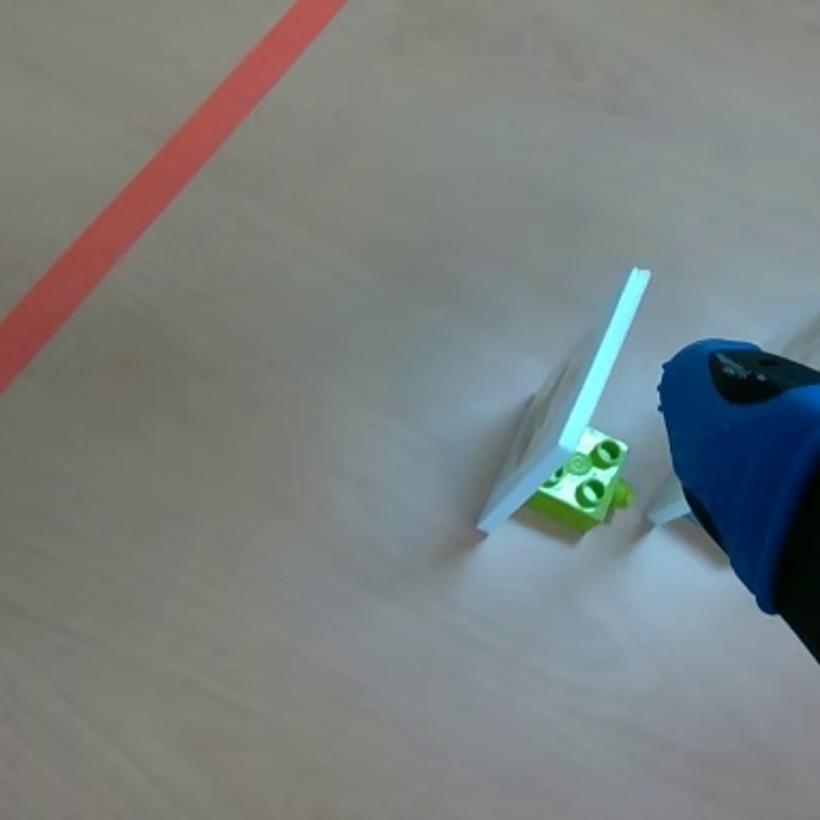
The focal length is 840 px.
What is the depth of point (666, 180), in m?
0.385
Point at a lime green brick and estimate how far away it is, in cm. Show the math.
Pixel: (585, 489)
Opposite edges: (560, 523), (625, 444)
Size in the image = sqrt((625 - 560)^2 + (523 - 444)^2) = 102 px
Physical size ≈ 3.8 cm
Depth = focal length * physical size / size in the image = 840 * 3.8 / 102 = 31.3 cm
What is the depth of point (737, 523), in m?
0.095
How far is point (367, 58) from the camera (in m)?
0.395
